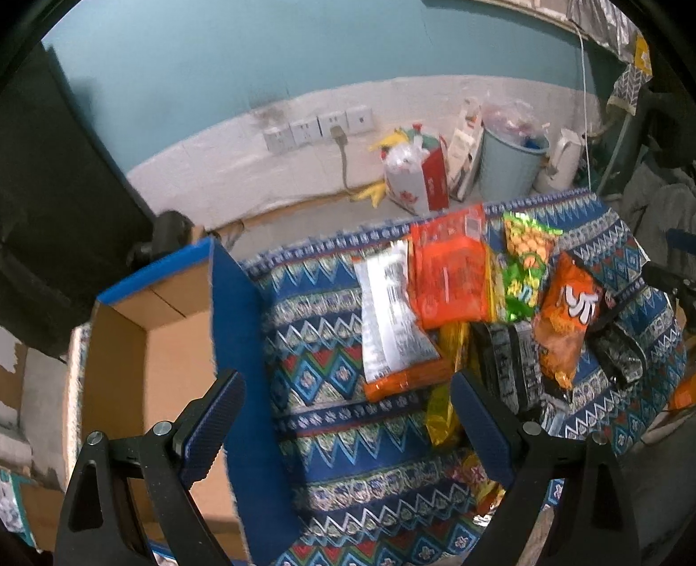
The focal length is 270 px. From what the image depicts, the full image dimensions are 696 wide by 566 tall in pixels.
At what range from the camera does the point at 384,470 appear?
21.2 centimetres

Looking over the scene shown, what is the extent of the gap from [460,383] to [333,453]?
18.1 cm

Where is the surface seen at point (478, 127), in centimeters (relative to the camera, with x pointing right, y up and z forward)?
(41.0, 49.4, 69.2)

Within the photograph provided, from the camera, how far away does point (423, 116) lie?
2.450ft

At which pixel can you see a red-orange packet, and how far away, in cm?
(451, 275), 26.4 cm

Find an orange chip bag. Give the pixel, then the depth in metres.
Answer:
(567,315), 0.213 metres

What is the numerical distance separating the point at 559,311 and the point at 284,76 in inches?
31.42

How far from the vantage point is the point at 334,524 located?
6.95 inches

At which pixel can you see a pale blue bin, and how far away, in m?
[509,163], 0.689 m

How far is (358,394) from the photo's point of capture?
0.846 ft

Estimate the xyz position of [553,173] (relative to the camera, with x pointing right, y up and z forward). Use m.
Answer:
(0.860, 0.468, 0.837)

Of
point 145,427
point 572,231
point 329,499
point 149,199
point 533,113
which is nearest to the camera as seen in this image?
point 329,499

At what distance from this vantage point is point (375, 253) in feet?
1.135

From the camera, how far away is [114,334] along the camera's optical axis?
0.276m

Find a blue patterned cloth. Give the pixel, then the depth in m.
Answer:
[330, 333], 0.294 m

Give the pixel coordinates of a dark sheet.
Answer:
(50, 195)

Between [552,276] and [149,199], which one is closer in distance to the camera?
[552,276]

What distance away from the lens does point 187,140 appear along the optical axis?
0.650 metres

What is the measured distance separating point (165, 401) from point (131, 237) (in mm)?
688

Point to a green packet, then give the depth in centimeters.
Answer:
[526,270], 26.1 centimeters

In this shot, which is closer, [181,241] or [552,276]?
[552,276]

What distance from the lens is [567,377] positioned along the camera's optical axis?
0.202 m

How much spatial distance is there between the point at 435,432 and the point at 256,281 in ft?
0.924
